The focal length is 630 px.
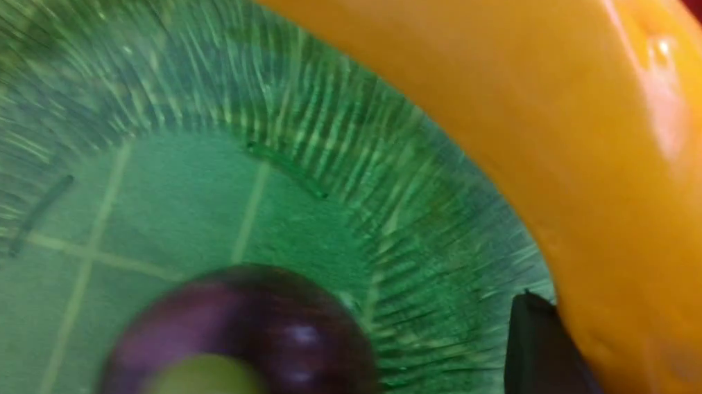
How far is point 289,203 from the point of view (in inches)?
7.56

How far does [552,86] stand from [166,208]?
0.139 m

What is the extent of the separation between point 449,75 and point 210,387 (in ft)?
0.245

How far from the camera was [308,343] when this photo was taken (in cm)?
13.3

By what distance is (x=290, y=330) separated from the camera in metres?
0.133

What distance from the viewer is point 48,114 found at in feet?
0.651

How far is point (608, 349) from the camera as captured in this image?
0.098 m

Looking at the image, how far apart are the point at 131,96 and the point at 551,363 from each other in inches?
6.12

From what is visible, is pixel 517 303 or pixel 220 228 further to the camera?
pixel 220 228

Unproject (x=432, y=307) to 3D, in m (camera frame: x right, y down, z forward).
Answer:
(0.024, 0.032, 0.182)

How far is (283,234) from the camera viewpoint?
0.625 ft

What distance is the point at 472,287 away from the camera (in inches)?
7.13

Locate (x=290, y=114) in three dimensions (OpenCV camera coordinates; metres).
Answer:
(-0.018, -0.026, 0.195)

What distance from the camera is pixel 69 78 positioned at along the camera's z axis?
0.651ft

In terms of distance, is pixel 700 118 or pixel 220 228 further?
pixel 220 228

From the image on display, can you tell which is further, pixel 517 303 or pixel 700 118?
pixel 517 303

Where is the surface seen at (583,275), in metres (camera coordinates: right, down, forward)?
(0.037, 0.013, 0.099)

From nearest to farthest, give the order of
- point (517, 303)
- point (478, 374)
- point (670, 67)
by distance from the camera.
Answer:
point (670, 67), point (517, 303), point (478, 374)

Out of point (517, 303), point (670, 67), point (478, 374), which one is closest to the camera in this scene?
point (670, 67)

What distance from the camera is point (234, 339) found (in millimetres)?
129

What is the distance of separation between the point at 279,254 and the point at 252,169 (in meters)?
0.028

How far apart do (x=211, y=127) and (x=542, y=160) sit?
0.420ft
